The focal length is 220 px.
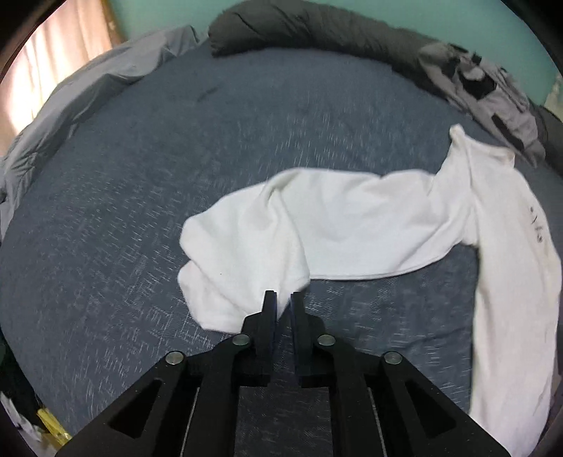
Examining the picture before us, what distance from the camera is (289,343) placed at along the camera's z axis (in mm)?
146

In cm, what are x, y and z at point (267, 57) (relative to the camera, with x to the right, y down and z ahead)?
(-3.6, -54.7, 47.9)

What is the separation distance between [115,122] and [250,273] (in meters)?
0.479

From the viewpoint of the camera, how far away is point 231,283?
146 mm

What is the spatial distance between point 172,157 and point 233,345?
26.1 centimetres

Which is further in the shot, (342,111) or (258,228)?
(342,111)

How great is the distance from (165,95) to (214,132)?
0.887ft

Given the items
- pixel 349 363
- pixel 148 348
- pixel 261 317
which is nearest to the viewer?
pixel 349 363

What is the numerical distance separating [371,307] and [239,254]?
0.115 meters

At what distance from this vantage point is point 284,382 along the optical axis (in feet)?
0.437

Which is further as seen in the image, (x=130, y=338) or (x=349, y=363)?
(x=130, y=338)

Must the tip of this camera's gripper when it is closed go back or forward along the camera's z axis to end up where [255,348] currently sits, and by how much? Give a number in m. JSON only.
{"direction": "back", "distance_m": 0.057}

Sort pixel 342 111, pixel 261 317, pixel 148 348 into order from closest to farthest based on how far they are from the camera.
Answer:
1. pixel 261 317
2. pixel 148 348
3. pixel 342 111

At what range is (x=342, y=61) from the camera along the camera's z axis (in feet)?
1.511

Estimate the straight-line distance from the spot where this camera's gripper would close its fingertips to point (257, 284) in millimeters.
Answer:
26

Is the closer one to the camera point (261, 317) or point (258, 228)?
point (261, 317)

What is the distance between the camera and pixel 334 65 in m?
0.434

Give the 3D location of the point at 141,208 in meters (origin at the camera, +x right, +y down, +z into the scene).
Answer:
(-0.158, -0.035, 0.208)

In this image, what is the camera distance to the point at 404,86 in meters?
0.400

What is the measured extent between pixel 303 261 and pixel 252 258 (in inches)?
1.51

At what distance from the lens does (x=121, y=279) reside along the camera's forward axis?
0.554ft

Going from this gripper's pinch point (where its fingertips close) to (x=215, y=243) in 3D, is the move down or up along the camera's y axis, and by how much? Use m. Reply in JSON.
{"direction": "up", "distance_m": 0.031}

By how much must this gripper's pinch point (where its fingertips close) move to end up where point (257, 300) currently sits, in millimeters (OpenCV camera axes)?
(-15, 7, 13)

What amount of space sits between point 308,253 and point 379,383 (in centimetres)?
12.7

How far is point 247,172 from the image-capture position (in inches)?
8.95

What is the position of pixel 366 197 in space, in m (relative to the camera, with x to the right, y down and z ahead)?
(0.084, -0.040, 0.195)

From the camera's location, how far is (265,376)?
0.062 metres
